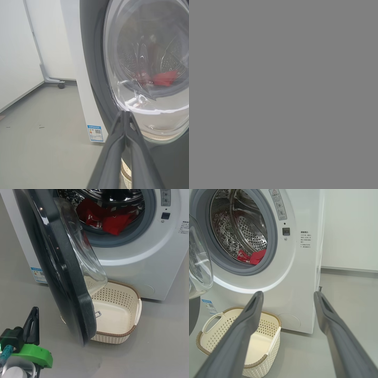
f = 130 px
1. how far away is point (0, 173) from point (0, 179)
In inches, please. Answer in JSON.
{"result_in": 0.9}
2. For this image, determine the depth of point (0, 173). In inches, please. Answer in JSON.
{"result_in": 18.9}
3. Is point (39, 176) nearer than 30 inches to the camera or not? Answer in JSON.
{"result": true}
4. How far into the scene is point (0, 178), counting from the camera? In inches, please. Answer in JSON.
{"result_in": 18.4}
